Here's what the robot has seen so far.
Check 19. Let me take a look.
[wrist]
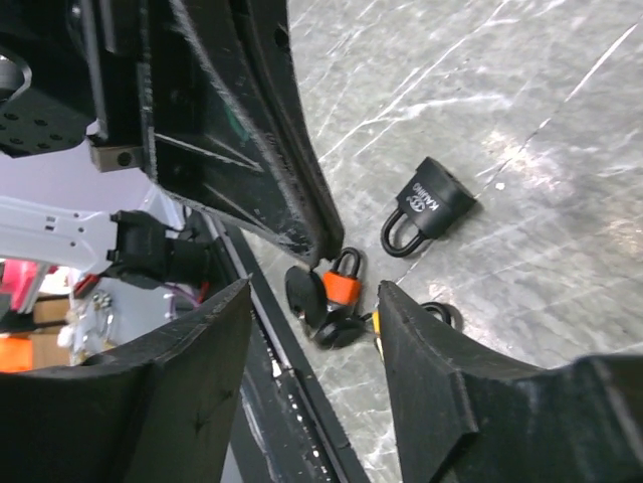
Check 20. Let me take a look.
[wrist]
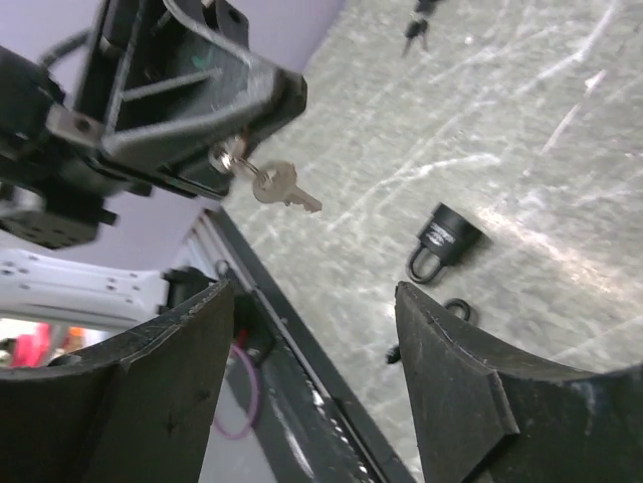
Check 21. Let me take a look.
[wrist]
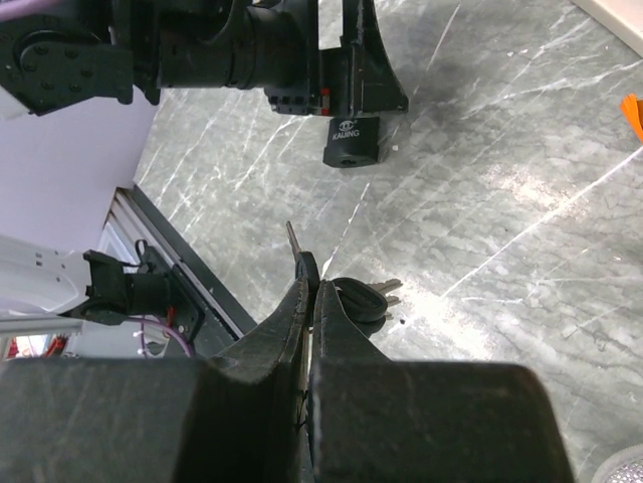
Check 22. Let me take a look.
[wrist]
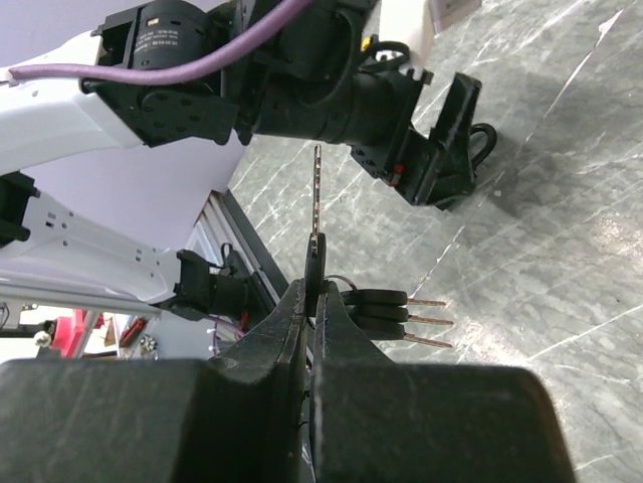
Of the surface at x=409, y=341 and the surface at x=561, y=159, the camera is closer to the surface at x=561, y=159.
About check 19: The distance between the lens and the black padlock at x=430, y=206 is 32.6 cm.
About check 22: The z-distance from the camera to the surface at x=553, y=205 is 32.8 cm.
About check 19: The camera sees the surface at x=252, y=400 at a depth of 45.9 cm.
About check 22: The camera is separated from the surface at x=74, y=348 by 130.3 cm.
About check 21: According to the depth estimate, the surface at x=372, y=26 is 29.0 cm from the camera.
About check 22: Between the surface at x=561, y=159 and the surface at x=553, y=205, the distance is 4.1 cm.
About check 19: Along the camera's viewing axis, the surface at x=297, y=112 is 14.1 cm out.
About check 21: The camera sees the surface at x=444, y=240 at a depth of 33.9 cm.
